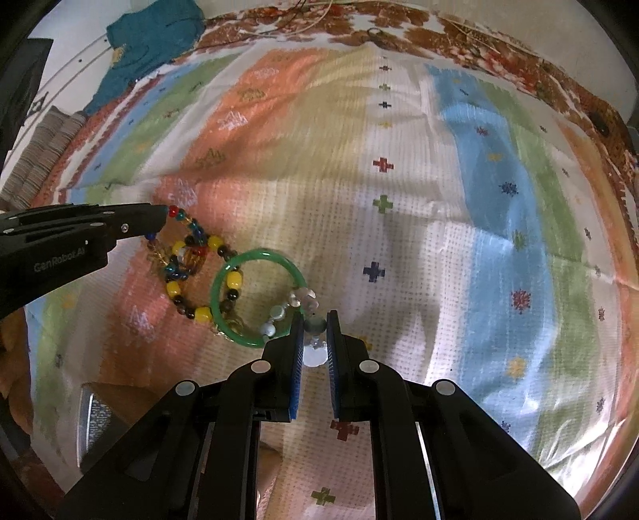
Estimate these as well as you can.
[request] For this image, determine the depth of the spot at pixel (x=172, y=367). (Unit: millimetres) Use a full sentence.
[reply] As far as I can tell, the spot at pixel (x=172, y=367) is 163 mm from the camera.
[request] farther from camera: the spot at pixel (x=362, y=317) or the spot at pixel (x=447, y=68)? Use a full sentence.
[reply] Of the pair the spot at pixel (x=362, y=317) and the spot at pixel (x=447, y=68), the one farther out is the spot at pixel (x=447, y=68).
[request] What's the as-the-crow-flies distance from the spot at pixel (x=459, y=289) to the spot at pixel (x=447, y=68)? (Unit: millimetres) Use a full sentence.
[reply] The distance of the spot at pixel (x=459, y=289) from the spot at pixel (x=447, y=68) is about 453 mm.
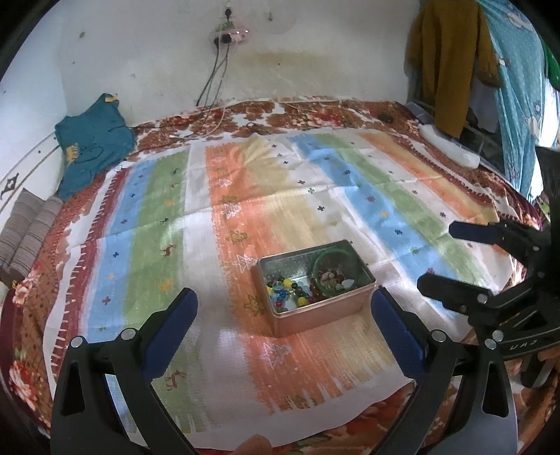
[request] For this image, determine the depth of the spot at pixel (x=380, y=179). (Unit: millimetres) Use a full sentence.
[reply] As far as I can tell, the spot at pixel (x=380, y=179) is 583 mm from the camera.
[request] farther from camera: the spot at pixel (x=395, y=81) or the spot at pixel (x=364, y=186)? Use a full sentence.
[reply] Of the pair the spot at pixel (x=395, y=81) and the spot at pixel (x=364, y=186), the one farther out is the spot at pixel (x=395, y=81).
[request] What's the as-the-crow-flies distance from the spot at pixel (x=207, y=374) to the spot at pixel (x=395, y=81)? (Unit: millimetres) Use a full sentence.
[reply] The distance of the spot at pixel (x=207, y=374) from the spot at pixel (x=395, y=81) is about 1649 mm.
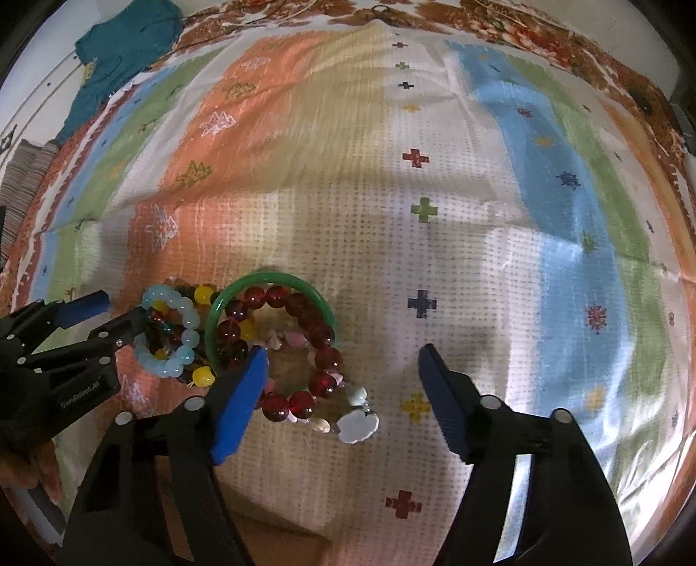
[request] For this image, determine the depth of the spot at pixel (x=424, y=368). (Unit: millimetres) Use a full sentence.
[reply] As far as I can tell, the spot at pixel (x=424, y=368) is 106 mm from the camera.
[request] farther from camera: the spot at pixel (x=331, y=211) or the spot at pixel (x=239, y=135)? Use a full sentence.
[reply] Of the pair the spot at pixel (x=331, y=211) and the spot at pixel (x=239, y=135), the one farther out is the spot at pixel (x=239, y=135).
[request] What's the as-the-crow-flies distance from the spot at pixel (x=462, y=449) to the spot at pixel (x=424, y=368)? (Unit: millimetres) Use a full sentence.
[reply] The distance of the spot at pixel (x=462, y=449) from the spot at pixel (x=424, y=368) is about 45 mm.
